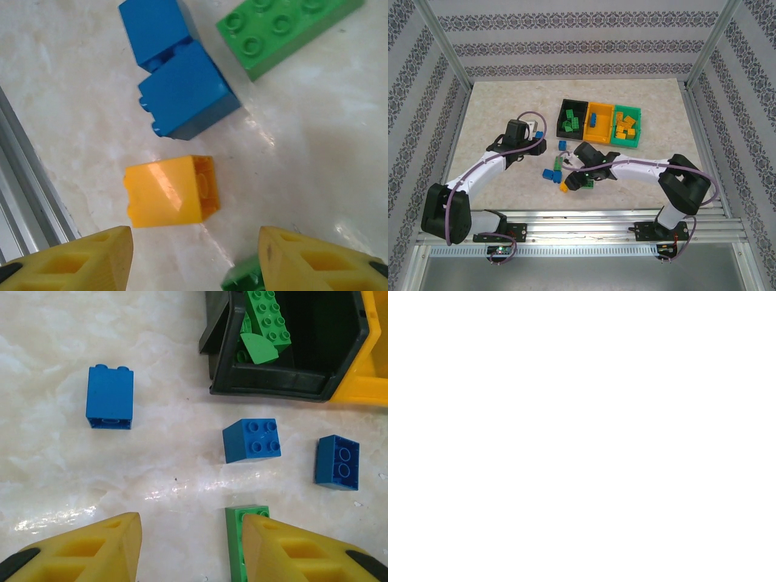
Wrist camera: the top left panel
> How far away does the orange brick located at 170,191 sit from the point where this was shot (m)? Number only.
0.113
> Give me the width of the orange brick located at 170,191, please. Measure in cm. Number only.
3.1
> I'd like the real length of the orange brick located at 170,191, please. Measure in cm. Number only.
4.8
